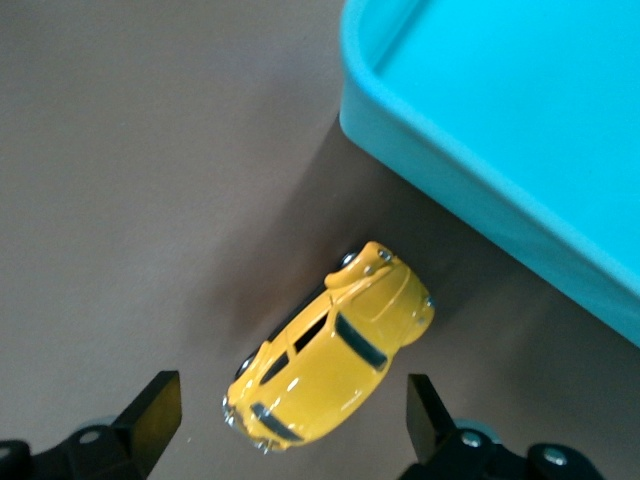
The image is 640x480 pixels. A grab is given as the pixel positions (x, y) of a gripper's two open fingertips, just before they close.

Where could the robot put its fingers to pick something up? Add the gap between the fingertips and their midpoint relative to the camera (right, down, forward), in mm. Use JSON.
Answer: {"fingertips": [[256, 302], [382, 397]], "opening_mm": 77, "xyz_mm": [-1, 52, 181]}

